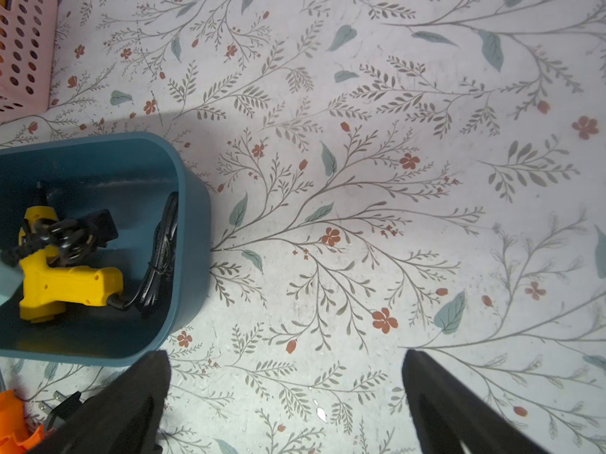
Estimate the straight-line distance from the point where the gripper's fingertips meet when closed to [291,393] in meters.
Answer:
0.146

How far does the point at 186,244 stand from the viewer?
0.180 m

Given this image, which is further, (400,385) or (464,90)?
(464,90)

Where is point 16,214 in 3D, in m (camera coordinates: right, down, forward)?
(-0.314, -0.013, 0.256)

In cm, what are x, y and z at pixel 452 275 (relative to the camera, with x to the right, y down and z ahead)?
(11.8, 3.6, 21.1)

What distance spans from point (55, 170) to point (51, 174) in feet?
0.052

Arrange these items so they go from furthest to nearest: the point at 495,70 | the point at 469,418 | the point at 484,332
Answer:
1. the point at 495,70
2. the point at 484,332
3. the point at 469,418

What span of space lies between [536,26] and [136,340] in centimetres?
41.9

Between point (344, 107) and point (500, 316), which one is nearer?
point (500, 316)

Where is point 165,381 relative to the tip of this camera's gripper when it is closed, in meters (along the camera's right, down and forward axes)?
(-0.048, 0.008, 0.001)

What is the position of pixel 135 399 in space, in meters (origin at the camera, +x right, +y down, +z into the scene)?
(-0.053, 0.050, 0.077)

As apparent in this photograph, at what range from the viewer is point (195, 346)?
0.234 m

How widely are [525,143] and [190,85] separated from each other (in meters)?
0.320

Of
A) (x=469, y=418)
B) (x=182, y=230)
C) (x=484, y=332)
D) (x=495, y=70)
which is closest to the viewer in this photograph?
(x=469, y=418)

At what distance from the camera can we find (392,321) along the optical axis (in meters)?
0.213

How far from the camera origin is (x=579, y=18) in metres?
0.222

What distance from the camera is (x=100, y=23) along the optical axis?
0.304 meters

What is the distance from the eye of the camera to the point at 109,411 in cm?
6.6

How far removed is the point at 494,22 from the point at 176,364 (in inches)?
16.03

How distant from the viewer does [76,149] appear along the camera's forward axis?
0.694 feet

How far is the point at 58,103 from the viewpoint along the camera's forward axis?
29.7 centimetres

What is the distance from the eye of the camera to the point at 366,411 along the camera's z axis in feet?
0.681

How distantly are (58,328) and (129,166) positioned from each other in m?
0.163

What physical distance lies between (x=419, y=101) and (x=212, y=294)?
252 mm

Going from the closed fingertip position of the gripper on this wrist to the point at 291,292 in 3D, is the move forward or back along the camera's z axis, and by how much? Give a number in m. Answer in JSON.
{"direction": "forward", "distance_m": 0.131}

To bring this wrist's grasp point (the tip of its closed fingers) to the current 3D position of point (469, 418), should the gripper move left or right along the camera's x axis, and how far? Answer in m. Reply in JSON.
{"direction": "right", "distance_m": 0.050}

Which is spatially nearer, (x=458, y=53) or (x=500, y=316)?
(x=500, y=316)
